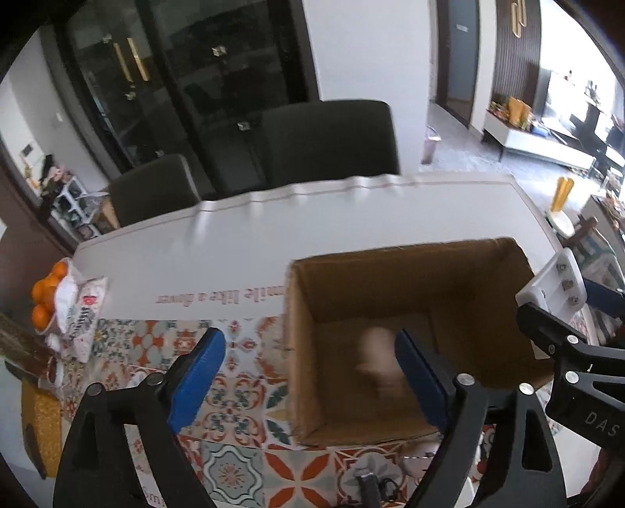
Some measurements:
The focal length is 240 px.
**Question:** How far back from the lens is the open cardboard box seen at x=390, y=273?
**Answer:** 8.7 in

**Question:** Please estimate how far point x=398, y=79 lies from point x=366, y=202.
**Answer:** 40.0 in

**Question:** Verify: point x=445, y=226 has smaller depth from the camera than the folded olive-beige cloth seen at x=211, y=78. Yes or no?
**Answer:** Folded olive-beige cloth not found

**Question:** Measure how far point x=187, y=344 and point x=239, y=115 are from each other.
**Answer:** 51.9 in

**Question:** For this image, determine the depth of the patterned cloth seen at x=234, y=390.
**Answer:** 11.5 in

